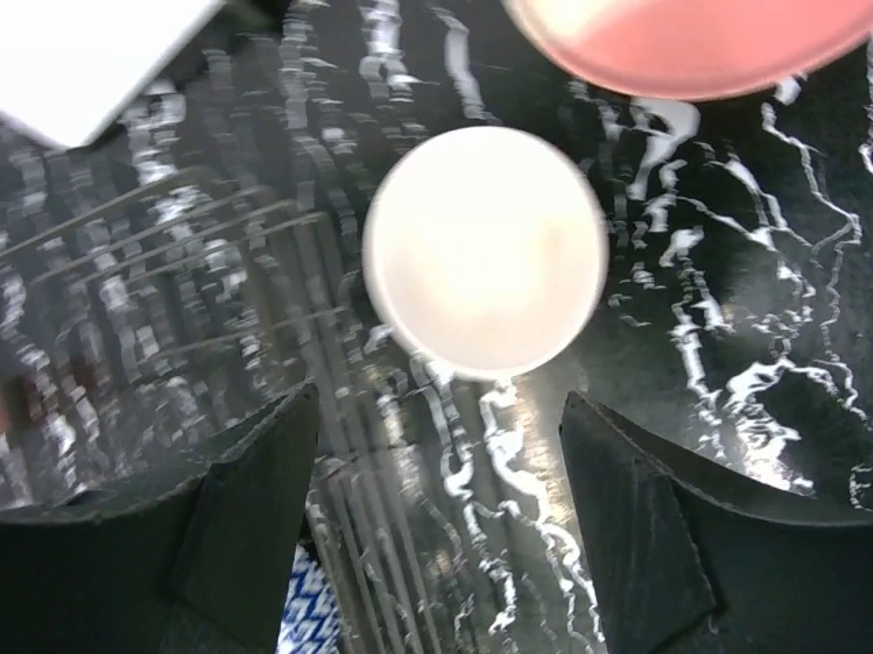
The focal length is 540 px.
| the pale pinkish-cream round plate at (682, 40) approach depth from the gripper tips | 18.0 centimetres |
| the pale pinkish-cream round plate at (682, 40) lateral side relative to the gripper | right |
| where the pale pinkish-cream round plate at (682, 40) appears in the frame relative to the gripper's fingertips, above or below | above |
